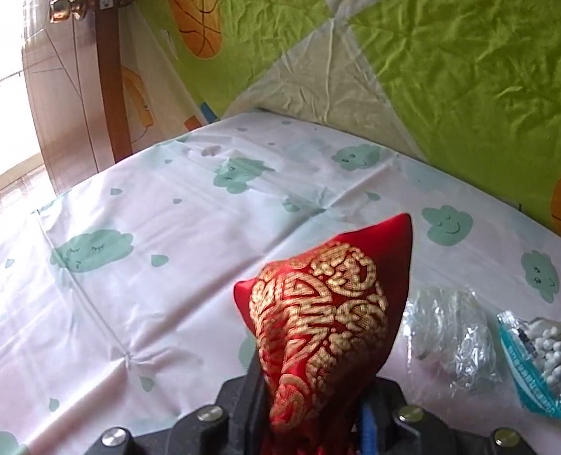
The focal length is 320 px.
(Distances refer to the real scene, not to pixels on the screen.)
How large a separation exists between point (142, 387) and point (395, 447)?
0.390ft

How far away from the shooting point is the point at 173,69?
50.7 cm

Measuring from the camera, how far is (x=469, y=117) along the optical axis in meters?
0.240

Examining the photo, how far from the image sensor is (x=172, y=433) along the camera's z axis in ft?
0.210

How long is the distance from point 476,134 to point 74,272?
34.1 centimetres

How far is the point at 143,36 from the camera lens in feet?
1.640

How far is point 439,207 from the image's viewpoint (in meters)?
0.268

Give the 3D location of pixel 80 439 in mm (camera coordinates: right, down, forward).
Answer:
(-98, 93, 104)

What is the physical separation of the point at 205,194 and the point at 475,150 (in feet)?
0.808

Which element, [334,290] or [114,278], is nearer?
[334,290]

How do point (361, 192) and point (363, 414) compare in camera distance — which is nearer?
point (363, 414)

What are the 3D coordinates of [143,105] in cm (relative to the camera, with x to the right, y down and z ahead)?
(-29.1, -26.4, 60.2)

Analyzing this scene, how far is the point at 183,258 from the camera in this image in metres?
0.199

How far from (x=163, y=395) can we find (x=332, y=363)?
0.305 feet

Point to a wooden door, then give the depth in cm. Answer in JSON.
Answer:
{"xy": [67, 88], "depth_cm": 56.8}

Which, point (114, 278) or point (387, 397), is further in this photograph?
point (114, 278)

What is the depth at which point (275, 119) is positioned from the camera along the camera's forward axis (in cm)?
40.3

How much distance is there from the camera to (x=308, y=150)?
33.4cm
